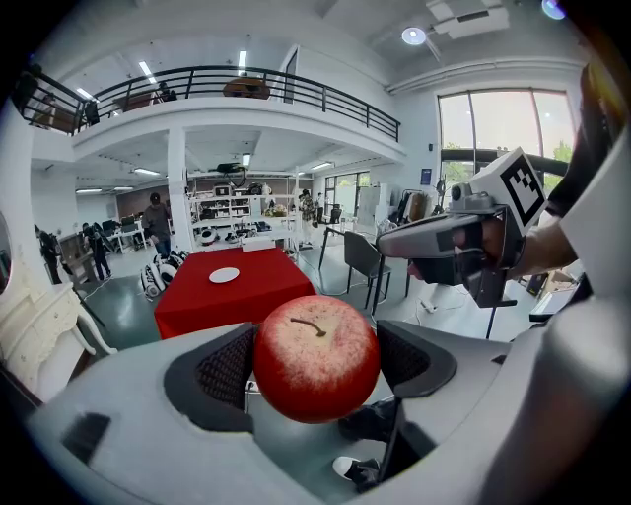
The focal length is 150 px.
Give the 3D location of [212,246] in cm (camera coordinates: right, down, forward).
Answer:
(-184.1, -8.1, 236.9)

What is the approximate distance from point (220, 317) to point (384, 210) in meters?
4.647

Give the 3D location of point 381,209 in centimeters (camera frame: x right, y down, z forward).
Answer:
(201.6, -125.8, 425.6)

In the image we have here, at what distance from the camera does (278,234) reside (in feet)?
10.039

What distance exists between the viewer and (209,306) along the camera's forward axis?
50.2cm

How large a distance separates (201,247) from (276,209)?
154.3cm

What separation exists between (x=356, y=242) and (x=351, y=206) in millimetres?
4857

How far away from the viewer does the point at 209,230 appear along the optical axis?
8.205 feet

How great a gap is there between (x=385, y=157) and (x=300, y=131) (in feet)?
8.305

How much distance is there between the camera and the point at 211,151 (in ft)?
10.796

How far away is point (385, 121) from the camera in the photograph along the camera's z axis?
3.234 m

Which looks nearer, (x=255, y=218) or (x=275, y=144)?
(x=255, y=218)

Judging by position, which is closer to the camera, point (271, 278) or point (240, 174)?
point (271, 278)

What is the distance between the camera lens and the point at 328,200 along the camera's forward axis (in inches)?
237.65

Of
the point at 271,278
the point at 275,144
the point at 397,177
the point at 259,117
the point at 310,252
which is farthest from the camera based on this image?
the point at 397,177

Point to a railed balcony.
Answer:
(245, 83)

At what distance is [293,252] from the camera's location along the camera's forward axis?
2880 millimetres

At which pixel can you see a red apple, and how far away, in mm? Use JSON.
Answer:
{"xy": [316, 357], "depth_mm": 73}

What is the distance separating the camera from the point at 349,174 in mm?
5499
